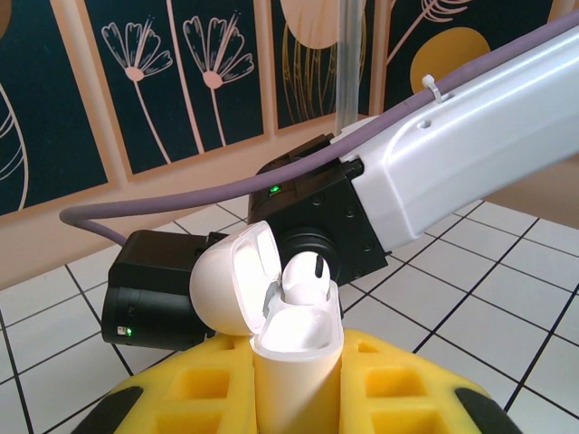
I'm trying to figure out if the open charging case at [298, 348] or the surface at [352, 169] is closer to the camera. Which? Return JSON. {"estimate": "open charging case at [298, 348]"}
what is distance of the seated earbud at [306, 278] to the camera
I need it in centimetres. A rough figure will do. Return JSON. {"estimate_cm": 10}
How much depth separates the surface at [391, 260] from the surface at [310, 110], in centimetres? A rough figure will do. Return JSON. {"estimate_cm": 32}
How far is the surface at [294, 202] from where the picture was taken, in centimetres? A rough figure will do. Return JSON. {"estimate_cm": 16}
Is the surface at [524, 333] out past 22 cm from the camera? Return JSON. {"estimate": true}
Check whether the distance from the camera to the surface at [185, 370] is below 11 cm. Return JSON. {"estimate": true}
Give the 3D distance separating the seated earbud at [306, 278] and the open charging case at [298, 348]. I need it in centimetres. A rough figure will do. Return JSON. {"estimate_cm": 3}
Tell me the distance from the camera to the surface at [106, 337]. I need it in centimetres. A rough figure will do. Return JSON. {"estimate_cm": 20}
